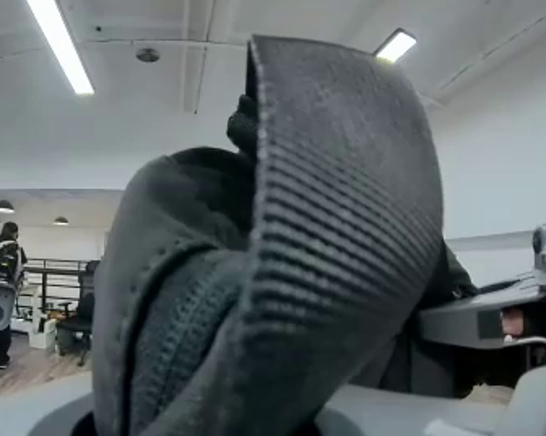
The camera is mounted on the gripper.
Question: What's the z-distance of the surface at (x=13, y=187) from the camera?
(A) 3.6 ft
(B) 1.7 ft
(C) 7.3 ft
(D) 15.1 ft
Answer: (C) 7.3 ft

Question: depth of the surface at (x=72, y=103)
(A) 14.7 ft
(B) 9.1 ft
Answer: (B) 9.1 ft

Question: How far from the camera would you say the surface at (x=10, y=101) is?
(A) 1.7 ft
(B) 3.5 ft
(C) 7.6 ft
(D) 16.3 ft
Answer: (C) 7.6 ft

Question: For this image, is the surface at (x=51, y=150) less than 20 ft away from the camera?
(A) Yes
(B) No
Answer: (A) Yes

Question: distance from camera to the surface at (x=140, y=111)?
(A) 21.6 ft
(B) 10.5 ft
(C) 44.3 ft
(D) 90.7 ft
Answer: (B) 10.5 ft

